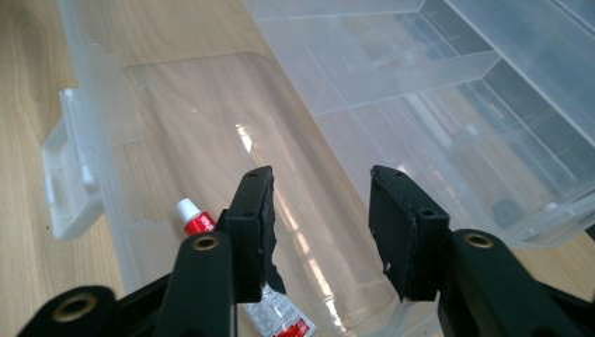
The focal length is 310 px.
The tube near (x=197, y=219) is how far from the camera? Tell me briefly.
About 22.1 centimeters.

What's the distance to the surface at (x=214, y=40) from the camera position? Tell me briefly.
Estimated at 35.7 centimeters.

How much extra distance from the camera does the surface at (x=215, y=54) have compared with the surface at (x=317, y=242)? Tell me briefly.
Depth difference is 8.6 centimeters.

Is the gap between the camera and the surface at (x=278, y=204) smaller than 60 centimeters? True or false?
true

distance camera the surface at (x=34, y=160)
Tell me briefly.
The surface at (x=34, y=160) sits about 23.8 centimeters away.

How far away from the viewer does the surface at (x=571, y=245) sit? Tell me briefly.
I'd estimate 32.6 centimeters.

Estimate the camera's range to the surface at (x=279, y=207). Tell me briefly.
Estimated at 26.8 centimeters.

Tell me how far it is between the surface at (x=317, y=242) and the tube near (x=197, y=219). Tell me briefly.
Just about 10.1 centimeters.

